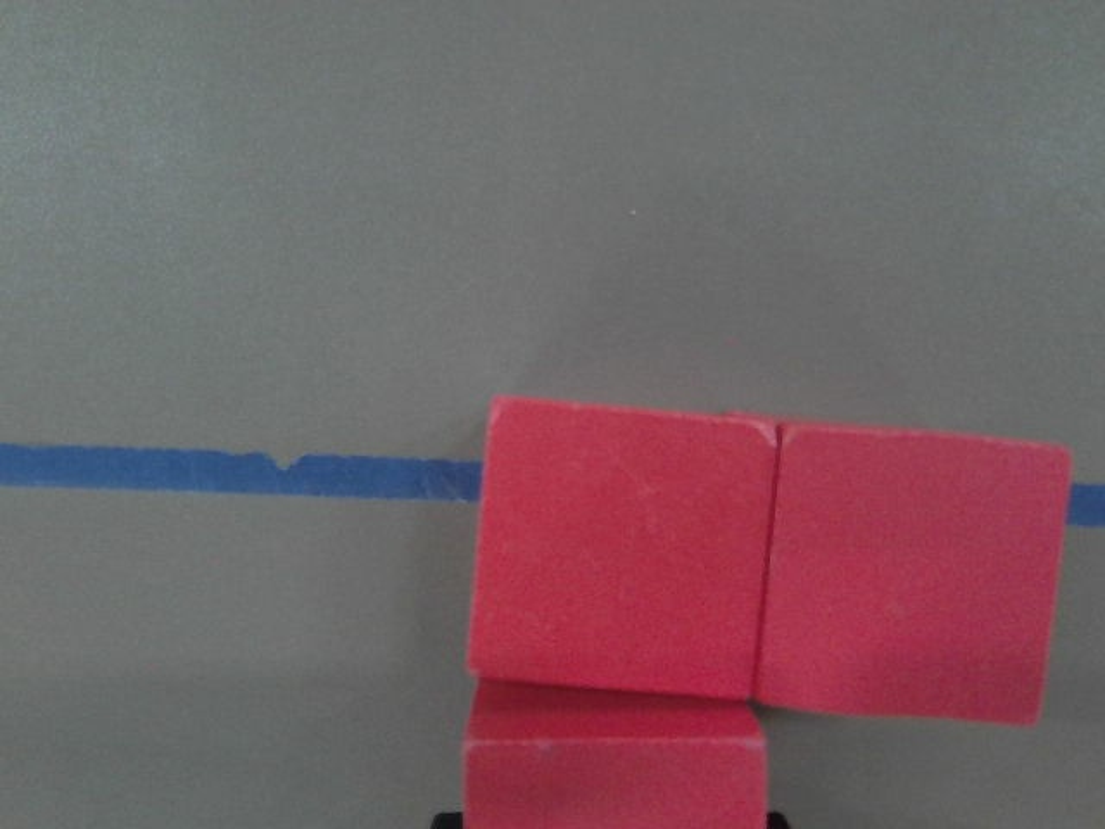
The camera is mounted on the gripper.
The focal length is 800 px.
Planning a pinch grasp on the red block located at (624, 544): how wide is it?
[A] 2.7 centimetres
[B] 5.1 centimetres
[B]

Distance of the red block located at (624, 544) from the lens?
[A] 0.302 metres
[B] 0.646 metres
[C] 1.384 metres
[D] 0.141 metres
[D]

